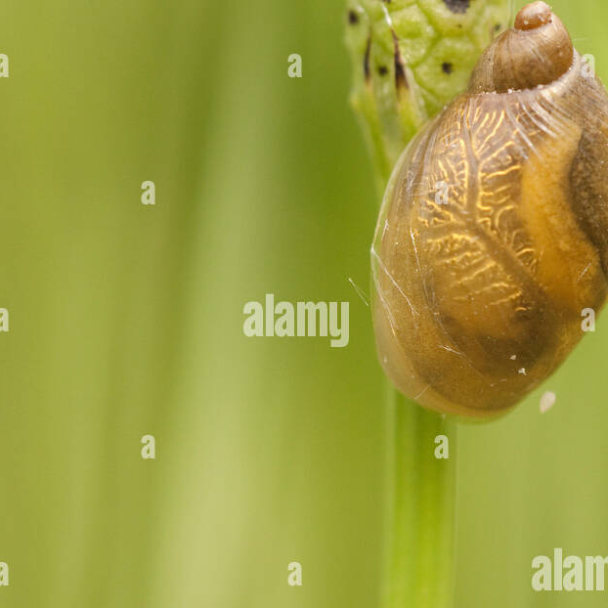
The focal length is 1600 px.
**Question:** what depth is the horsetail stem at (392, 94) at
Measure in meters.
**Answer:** 0.050m

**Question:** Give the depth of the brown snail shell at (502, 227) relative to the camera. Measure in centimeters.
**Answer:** 4.9cm

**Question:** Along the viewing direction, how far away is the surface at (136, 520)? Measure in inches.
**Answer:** 2.7in

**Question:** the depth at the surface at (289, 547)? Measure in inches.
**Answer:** 2.7in

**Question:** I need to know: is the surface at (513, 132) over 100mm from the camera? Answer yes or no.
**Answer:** No

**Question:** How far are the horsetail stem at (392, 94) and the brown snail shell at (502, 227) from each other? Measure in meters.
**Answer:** 0.006m

